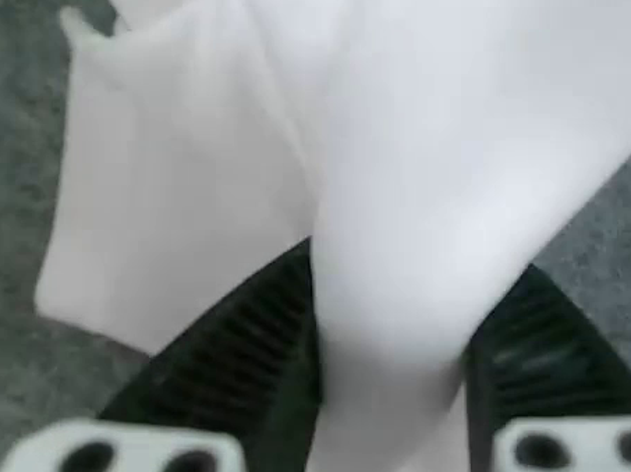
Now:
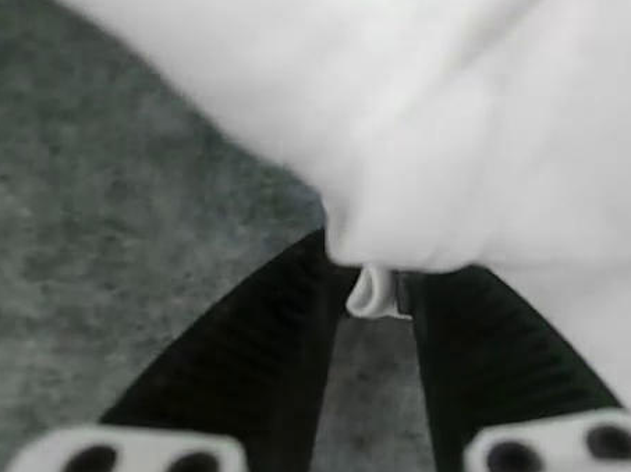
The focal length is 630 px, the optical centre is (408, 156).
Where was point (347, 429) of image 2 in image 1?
out of view
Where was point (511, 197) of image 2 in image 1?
out of view
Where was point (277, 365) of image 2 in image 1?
on the gripper
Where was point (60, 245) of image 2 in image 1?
out of view
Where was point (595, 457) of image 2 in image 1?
on the gripper
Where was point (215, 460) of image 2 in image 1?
on the gripper
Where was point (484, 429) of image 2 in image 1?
on the gripper
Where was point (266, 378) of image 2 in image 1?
on the gripper
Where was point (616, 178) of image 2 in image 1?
out of view
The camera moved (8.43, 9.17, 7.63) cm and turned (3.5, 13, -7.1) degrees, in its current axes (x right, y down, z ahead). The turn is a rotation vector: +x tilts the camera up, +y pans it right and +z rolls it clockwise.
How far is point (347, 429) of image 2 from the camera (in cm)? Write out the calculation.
Same point in image 1: out of view, so can't triangulate
Depth ≈ 13.8 cm
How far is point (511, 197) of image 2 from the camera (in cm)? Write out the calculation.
Same point in image 1: out of view, so can't triangulate
Depth ≈ 11.7 cm
